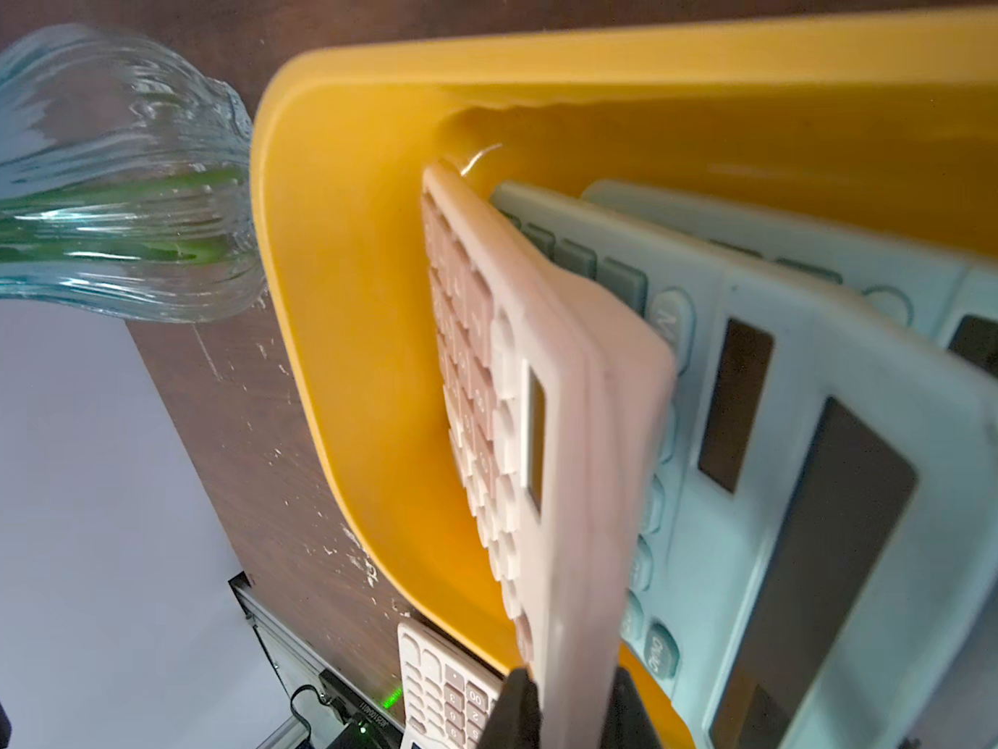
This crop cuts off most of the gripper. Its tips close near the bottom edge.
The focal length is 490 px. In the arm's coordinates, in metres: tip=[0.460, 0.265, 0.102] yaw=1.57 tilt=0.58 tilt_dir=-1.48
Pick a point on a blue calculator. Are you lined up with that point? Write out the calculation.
Blue calculator: at (851, 460)
Where the gripper would land: (653, 565)
Error right in the picture ~ 0.034 m
Error up in the picture ~ 0.052 m
Picture right, in the arm's axes = (cos(yaw), sin(yaw)) = (cos(1.57), sin(1.57)) = (0.001, 1.000)
Picture up, in the arm's axes = (-sin(yaw), cos(yaw)) = (-1.000, 0.001)
Move = error right * picture right + error up * picture up = 0.034 * (0.001, 1.000) + 0.052 * (-1.000, 0.001) = (-0.052, 0.034) m
Target = tip + move = (0.460, 0.265) + (-0.052, 0.034) = (0.408, 0.299) m
Distance to move = sqrt((-0.052)**2 + 0.034**2) = 0.062 m
Lined up (within 0.02 m)? 0.062 >= 0.02, so no
